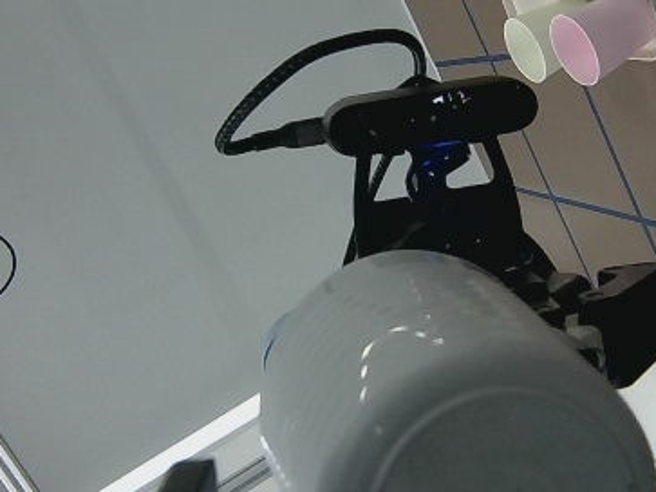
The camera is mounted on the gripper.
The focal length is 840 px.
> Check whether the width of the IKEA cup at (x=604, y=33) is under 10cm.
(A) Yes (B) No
A
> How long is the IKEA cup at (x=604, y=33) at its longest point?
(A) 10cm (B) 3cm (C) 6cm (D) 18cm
A
